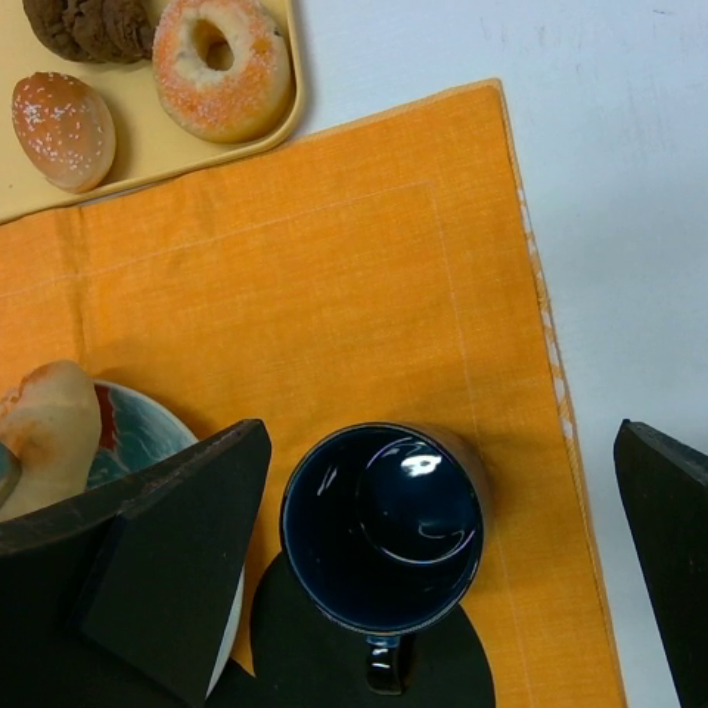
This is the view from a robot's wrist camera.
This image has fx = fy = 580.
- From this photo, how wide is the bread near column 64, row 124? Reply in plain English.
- Around 5.4 centimetres, I'd say.
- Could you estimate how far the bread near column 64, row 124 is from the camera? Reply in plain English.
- Close to 34.1 centimetres.
